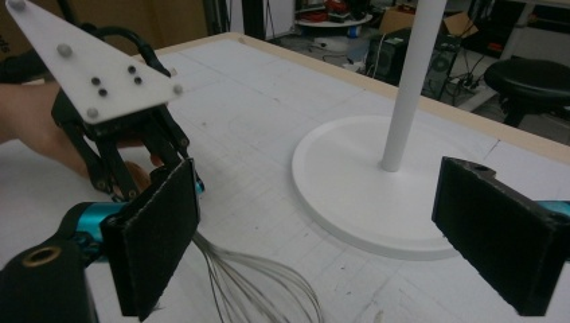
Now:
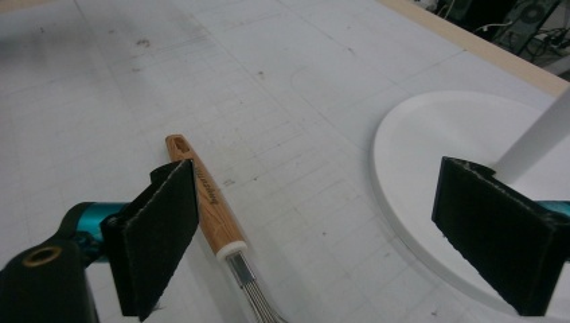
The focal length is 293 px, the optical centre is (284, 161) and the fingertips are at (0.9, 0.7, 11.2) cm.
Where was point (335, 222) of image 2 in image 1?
[265, 219]
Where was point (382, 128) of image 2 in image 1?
[299, 148]
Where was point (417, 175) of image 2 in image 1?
[327, 176]
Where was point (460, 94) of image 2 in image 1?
[359, 118]
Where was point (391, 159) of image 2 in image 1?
[306, 168]
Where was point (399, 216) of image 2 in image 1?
[313, 205]
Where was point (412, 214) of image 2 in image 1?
[324, 205]
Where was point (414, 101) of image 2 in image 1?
[324, 127]
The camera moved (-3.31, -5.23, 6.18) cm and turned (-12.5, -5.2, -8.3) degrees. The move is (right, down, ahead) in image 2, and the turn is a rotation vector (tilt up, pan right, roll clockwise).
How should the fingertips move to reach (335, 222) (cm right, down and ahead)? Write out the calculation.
Match in image 1: (265, 219)
Lens distortion: small
Corrected for the turn = (265, 219) rotated by (12.5, 5.2, 8.3) degrees = (288, 153)
Parallax in y = 153 − 222 = -69 px
Pixels from centre = 153 − 161 = -8 px
Depth = (focal length × move down − pixels from centre × move ahead) / parallax = (293 × (-5.23) − (-8) × 6.18) / (-69) = (-1532.39 − (-49.44)) / (-69) = -1482.95 / (-69) = 21.5 cm
Right of the camera = (x − centre x) × depth / focal length = (335 − 284) × 21.5 / 293 = 3.7 cm
Down from the camera = (y − centre y) × depth / focal length = (222 − 161) × 21.5 / 293 = 4.5 cm
Offset = (right, down, depth) − fingertips = (3.7, 4.5, 21.5) − (0.9, 0.7, 11.2) = (2.8, 3.8, 10.3) cm
Between the fingers? no
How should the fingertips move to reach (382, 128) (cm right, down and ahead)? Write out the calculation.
Match in image 1: (299, 148)
Lens distortion: small
Corrected for the turn = (299, 148) rotated by (12.5, 5.2, 8.3) degrees = (333, 86)
Parallax in x = 333 − 382 = -49 px
Pixels from centre = 333 − 284 = 49 px
Depth = (focal length × move right − pixels from centre × move ahead) / parallax = (293 × (-3.31) − 49 × 6.18) / (-49) = (-969.83 − 302.82) / (-49) = -1272.65 / (-49) = 26.0 cm
Right of the camera = (x − centre x) × depth / focal length = (382 − 284) × 26.0 / 293 = 8.7 cm
Down from the camera = (y − centre y) × depth / focal length = (128 − 161) × 26.0 / 293 = -2.9 cm
Offset = (right, down, depth) − fingertips = (8.7, -2.9, 26.0) − (0.9, 0.7, 11.2) = (7.8, -3.6, 14.8) cm
Between the fingers? no
